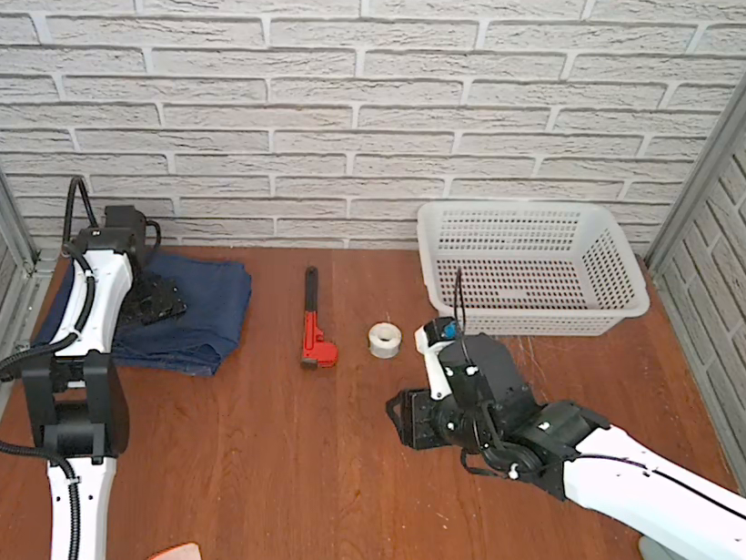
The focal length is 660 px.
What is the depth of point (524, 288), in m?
1.20
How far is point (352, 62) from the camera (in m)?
0.99
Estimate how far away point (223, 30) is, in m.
0.95
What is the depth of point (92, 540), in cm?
69.6
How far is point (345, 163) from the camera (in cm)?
113.4
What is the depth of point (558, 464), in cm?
57.7
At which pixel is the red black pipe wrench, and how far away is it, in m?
(317, 351), 1.089 m
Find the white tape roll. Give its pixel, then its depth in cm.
(386, 341), 109.9 cm
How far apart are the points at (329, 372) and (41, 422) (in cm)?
49.2
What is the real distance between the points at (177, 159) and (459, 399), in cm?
69.9
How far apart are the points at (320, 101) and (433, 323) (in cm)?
46.7
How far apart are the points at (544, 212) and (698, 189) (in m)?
0.25
